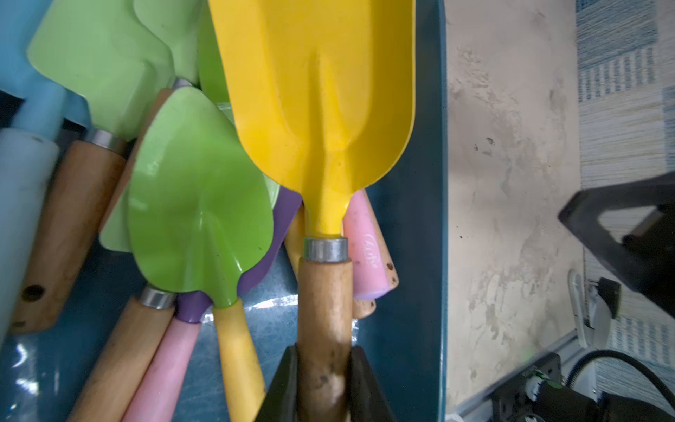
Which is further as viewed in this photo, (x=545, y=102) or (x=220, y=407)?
(x=545, y=102)

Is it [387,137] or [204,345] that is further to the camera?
[204,345]

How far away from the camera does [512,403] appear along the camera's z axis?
1.097 ft

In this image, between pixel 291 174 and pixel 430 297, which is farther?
pixel 430 297

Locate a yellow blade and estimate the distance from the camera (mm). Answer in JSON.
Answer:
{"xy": [313, 92], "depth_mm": 90}

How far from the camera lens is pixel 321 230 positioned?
91 mm

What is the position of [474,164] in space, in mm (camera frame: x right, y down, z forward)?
(188, -49, 298)

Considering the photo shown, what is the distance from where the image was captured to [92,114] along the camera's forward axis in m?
0.116

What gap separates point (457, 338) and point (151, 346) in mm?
313

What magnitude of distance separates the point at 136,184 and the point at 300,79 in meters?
0.086

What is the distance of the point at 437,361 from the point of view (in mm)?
156

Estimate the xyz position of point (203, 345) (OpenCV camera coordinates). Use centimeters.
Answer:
(-7.9, 8.5, 15.1)

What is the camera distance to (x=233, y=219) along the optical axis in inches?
5.54

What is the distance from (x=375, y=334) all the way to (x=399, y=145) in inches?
6.81

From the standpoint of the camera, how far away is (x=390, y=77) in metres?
0.084

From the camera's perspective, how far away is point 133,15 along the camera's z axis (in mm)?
114

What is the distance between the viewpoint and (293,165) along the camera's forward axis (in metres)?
0.097

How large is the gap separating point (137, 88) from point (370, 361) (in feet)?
0.793
